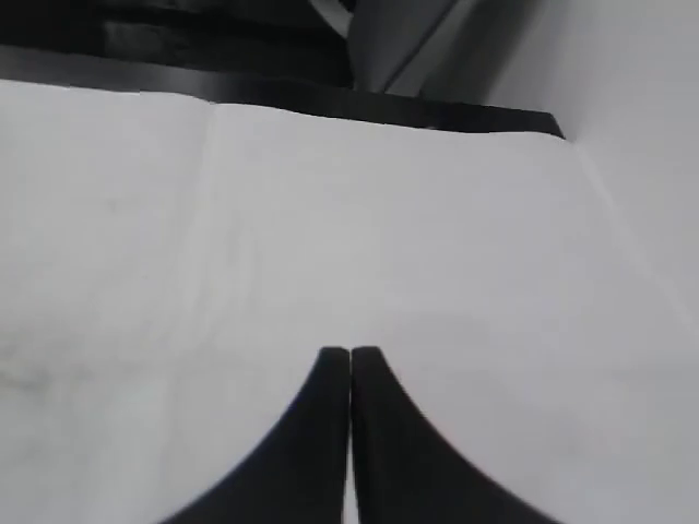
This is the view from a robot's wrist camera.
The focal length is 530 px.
Length of the straight line joining point (310,266) and point (365,135) (centimeters)? Number only. -> 19.4
At what distance from the camera does point (365,135) appear (centimeters)? Number only. -> 54.3
What's the length of the vector from point (404,259) to point (243,447) (centimeters)? Number only. -> 19.4
Find the depth of point (331,364). (Unit: centimeters) Number only. -> 10.5
